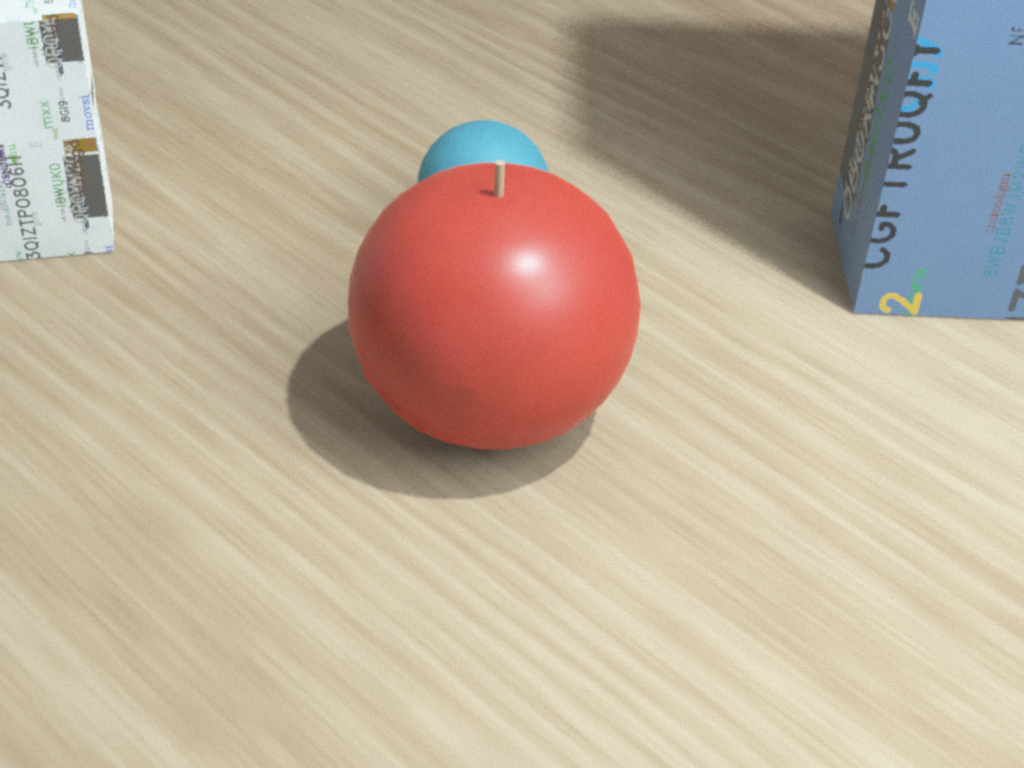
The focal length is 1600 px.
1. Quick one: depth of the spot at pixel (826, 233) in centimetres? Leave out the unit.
53.9
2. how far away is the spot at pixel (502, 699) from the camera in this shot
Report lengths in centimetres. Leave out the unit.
38.9
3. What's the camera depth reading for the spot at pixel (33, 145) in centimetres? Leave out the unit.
48.4
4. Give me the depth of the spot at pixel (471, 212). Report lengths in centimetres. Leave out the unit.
41.4
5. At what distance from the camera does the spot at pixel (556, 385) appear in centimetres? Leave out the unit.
41.4
